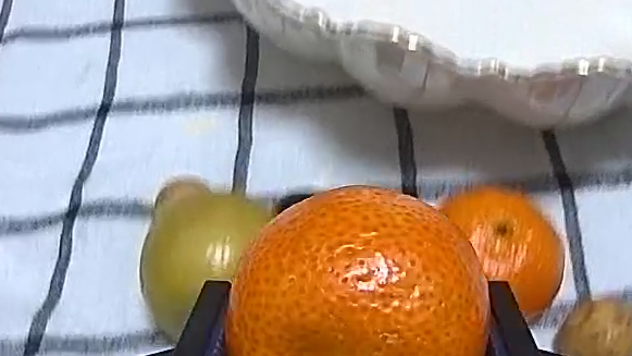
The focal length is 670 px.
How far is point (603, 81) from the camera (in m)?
0.20
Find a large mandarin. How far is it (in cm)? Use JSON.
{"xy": [358, 314], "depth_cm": 9.4}
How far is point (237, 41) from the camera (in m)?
0.29
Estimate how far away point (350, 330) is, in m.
0.09
